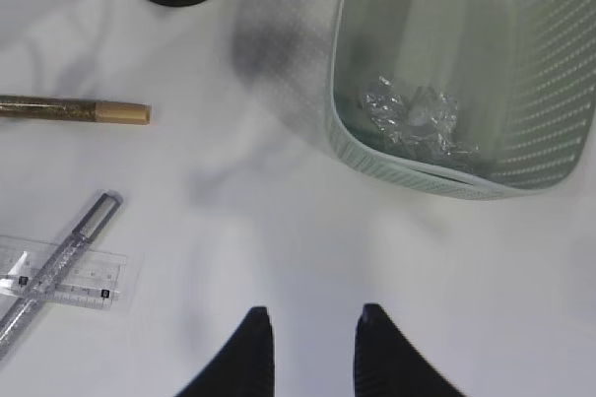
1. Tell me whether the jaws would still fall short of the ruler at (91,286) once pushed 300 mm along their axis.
No
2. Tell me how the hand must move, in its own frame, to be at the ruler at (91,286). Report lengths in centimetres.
Left by 14.0 cm, down by 9.6 cm and forward by 17.2 cm
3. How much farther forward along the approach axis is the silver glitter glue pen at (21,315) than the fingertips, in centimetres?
15.5 cm
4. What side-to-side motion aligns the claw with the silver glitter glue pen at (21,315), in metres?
Left by 0.178 m
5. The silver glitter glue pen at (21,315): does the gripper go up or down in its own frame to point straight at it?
Down
